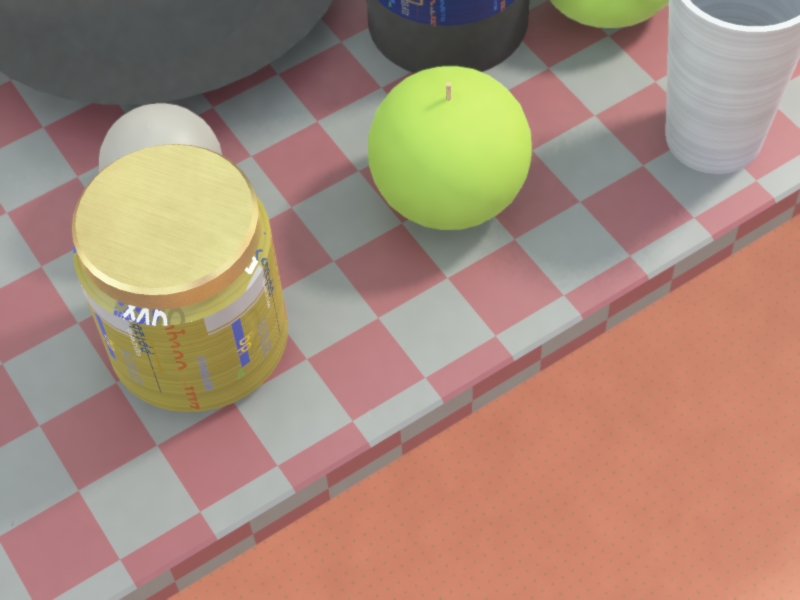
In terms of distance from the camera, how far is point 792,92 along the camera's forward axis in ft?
2.559

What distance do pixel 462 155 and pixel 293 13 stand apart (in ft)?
0.560

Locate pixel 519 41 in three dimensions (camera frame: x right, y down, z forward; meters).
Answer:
(0.064, -0.138, 0.801)

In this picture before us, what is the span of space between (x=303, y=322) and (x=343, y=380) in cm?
3.8

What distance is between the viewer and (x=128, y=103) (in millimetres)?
760

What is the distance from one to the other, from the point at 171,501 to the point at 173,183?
0.466ft

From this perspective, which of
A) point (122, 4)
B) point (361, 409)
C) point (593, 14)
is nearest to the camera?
point (361, 409)

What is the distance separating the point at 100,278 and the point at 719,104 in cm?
29.8

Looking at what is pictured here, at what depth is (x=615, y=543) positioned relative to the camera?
1359mm

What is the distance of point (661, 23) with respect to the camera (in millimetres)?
810

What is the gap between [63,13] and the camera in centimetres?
82.5

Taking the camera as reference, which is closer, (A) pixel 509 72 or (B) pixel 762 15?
(B) pixel 762 15

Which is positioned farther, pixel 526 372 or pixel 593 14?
pixel 593 14

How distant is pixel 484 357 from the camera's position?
2.294ft

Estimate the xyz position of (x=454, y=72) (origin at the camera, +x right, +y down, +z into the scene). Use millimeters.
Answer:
(26, -107, 705)

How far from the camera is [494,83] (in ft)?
2.318

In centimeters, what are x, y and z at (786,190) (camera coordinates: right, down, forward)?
(19.3, -5.5, 74.6)

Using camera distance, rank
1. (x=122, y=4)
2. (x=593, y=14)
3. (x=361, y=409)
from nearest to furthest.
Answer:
(x=361, y=409)
(x=593, y=14)
(x=122, y=4)

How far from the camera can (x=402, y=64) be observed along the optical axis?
31.35 inches

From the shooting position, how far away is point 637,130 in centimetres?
77.0

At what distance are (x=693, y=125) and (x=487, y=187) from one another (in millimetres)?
112

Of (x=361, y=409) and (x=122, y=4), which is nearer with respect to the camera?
(x=361, y=409)

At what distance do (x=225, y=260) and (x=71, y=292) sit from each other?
0.480ft
